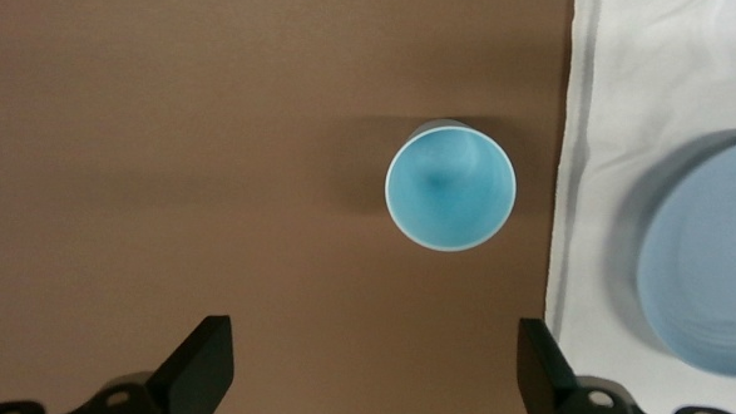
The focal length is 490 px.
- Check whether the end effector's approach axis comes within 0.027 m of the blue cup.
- No
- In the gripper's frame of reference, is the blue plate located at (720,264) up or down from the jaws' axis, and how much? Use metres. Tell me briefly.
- Move 0.04 m down.
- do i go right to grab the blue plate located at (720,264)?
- Yes
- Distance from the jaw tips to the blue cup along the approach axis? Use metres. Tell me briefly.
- Still 0.20 m.
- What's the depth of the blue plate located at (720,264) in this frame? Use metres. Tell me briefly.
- It's 0.37 m away.
